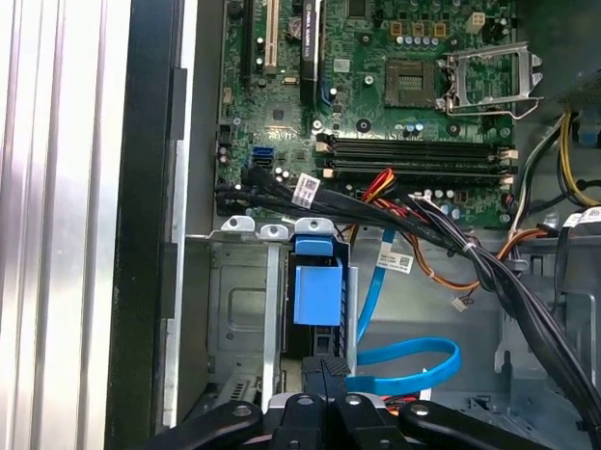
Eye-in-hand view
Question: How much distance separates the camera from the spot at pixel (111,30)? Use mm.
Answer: 342 mm or so.

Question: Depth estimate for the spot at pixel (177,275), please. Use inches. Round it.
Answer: It's 6 in away.

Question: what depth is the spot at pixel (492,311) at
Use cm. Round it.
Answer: The depth is 32 cm.

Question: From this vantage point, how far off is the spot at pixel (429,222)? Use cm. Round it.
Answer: Close to 26 cm.

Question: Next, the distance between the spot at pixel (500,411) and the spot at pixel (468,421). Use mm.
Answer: My estimate is 255 mm.

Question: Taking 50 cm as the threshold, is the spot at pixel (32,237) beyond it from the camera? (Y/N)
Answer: N

